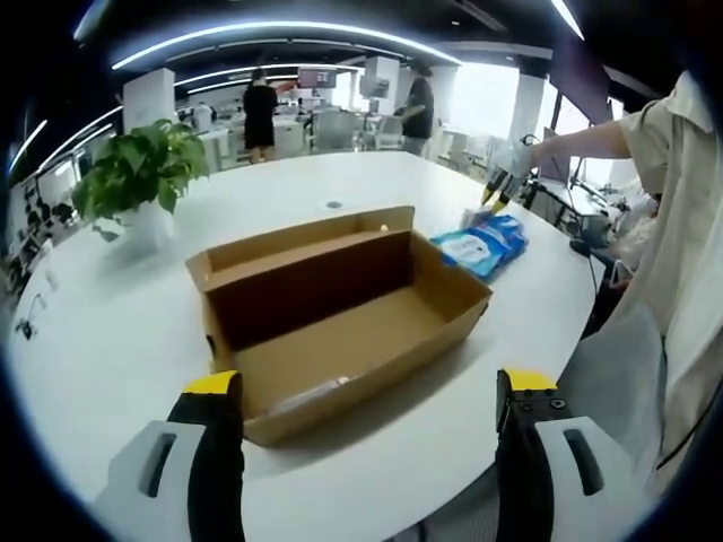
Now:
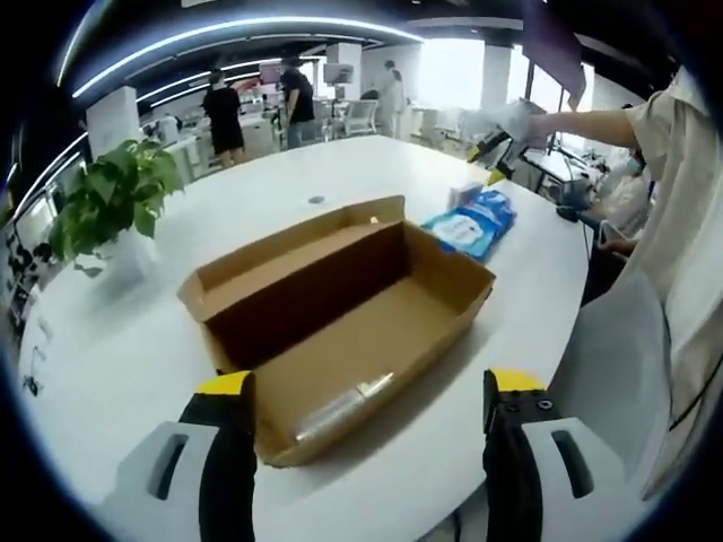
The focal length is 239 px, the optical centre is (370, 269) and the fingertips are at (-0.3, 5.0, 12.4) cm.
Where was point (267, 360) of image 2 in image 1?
[259, 343]
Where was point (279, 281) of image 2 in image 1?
[282, 267]
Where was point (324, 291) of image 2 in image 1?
[324, 286]
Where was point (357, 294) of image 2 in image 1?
[357, 294]
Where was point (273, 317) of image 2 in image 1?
[272, 302]
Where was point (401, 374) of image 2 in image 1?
[377, 368]
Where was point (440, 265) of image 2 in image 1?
[440, 278]
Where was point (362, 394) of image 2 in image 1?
[338, 383]
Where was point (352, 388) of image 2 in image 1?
[333, 379]
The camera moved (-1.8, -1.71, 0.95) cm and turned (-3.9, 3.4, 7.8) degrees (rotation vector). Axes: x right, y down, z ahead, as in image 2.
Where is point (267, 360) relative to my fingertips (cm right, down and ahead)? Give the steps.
Same point in image 1: (259, 343)
Lens distortion: too large to triangulate
Depth by eye ≈ 25.7 cm
Right of the camera ≈ -12.6 cm
Down from the camera ≈ 11.2 cm
From the fingertips = (right, down, depth) − fingertips = (-12.6, 11.2, 25.7) − (-0.3, 5.0, 12.4) = (-12.3, 6.2, 13.3) cm
Is that point where the fingertips would close? no
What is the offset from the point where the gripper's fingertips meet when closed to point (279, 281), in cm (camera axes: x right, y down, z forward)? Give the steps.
Same point in image 1: (282, 267)
Lens distortion: small
Corrected for the turn = (282, 267) rotated by (3.9, -3.4, -7.8) degrees = (265, 264)
Disparity in y = 264 − 281 = -17 px
Pixels from centre = 264 − 269 = -5 px
Depth = (focal length × move down − pixels from centre × move ahead) / disparity = (239 × (-1.71) − (-5) × 0.95) / (-17) = (-408.69 − (-4.75)) / (-17) = -403.94 / (-17) = 23.8 cm
Right of the camera ≈ -9.5 cm
Down from the camera ≈ 1.3 cm
From the fingertips = (right, down, depth) − fingertips = (-9.5, 1.3, 23.8) − (-0.3, 5.0, 12.4) = (-9.2, -3.7, 11.4) cm
Is that point where the fingertips would close? no
